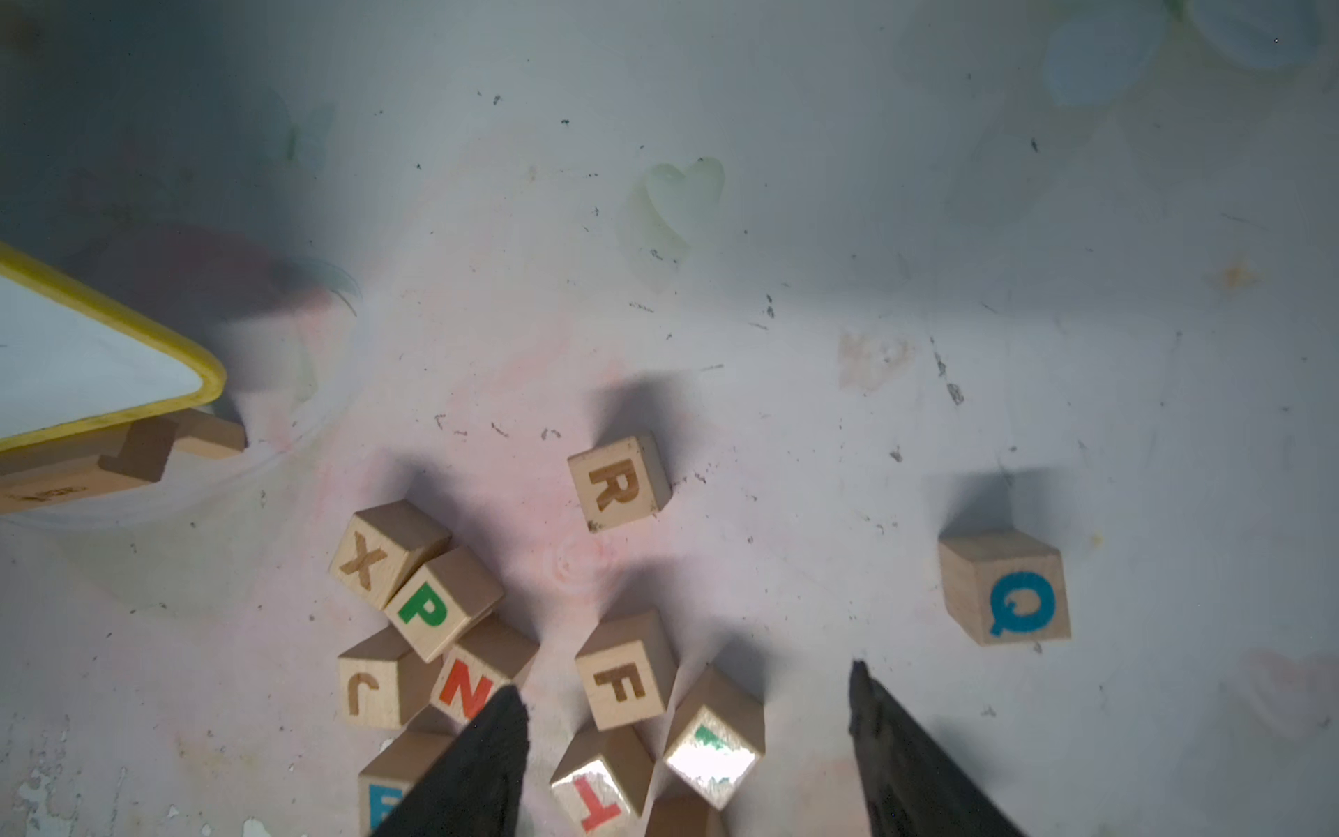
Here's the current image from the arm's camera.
Edge to edge, how wide is the light-wood letter block at [388, 681]? (Unit: cm) Just the number.
Answer:
4.2
The plain-faced block at [392, 536] — how wide is it in reality? (Unit: cm) Just the number.
Answer:
3.3
